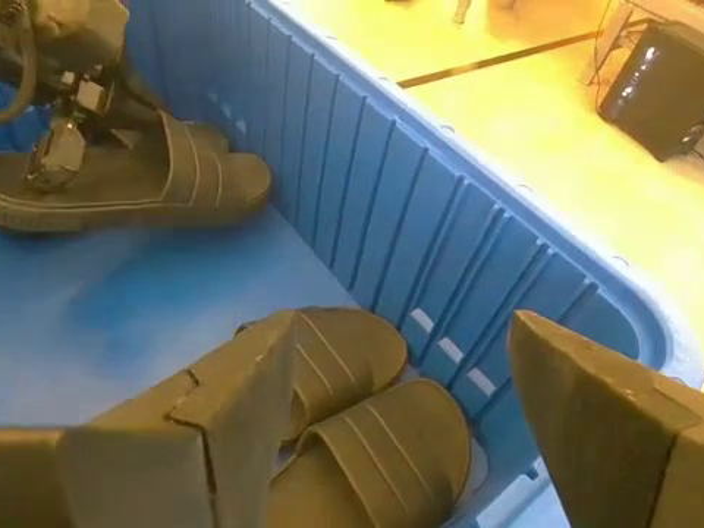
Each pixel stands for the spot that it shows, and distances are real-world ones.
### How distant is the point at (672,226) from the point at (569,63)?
~1.47 m

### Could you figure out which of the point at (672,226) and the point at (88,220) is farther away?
the point at (672,226)

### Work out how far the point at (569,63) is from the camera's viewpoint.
~2.97 m

